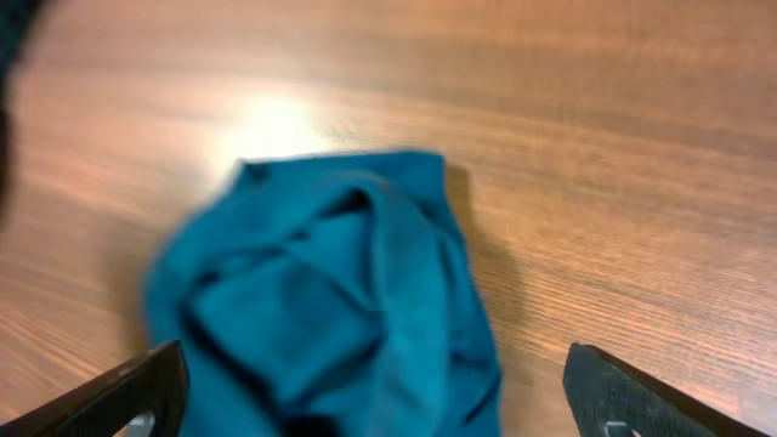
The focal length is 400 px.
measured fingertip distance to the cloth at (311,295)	19 cm.
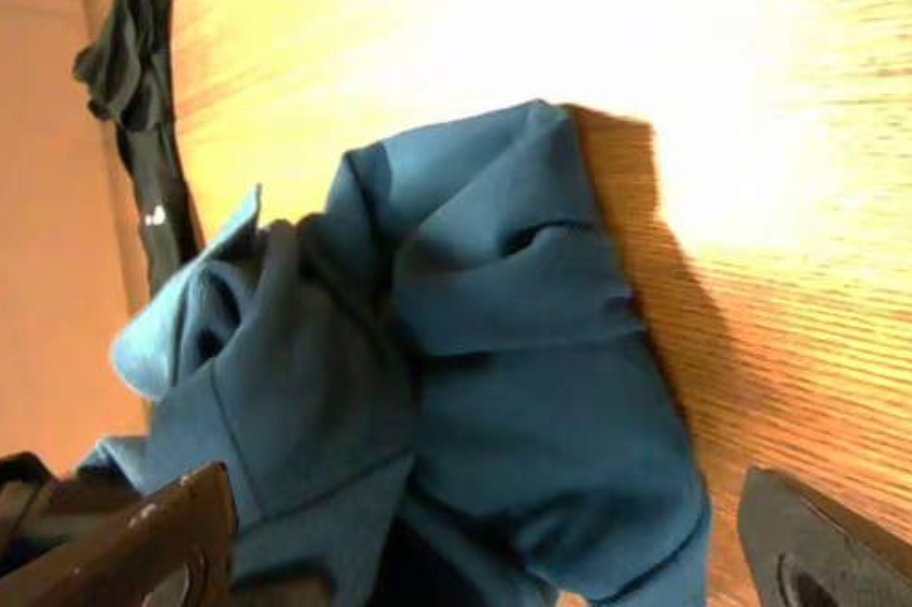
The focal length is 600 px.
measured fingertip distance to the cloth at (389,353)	14 cm.
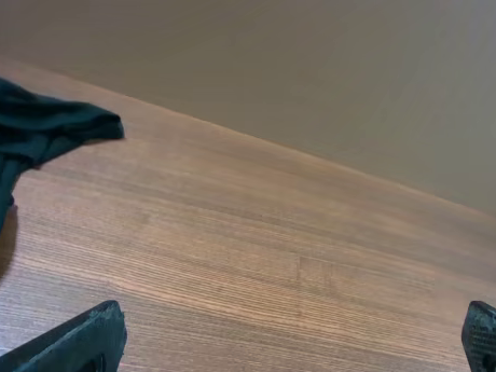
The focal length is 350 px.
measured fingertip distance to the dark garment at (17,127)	40 cm.
